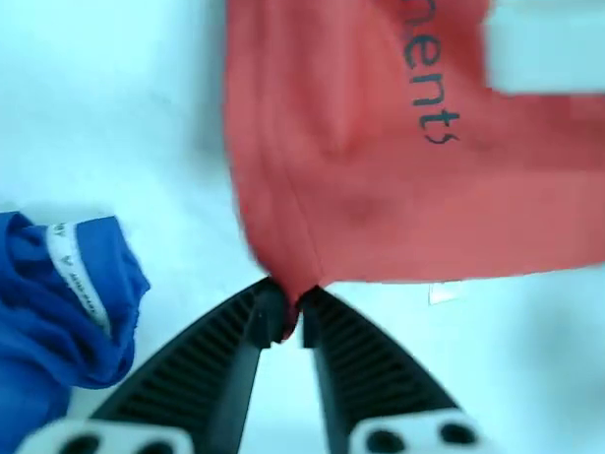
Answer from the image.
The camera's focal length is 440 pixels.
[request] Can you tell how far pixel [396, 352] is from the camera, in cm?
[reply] I'd say 9.9 centimeters.
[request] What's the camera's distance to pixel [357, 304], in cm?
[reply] The depth is 22.9 centimeters.
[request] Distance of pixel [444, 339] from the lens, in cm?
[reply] The camera is 23.6 centimeters from pixel [444, 339].
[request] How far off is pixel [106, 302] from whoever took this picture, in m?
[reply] Looks like 0.213 meters.
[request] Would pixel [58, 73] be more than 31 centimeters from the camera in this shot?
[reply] nope
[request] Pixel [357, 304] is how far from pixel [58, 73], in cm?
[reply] roughly 17.3 centimeters
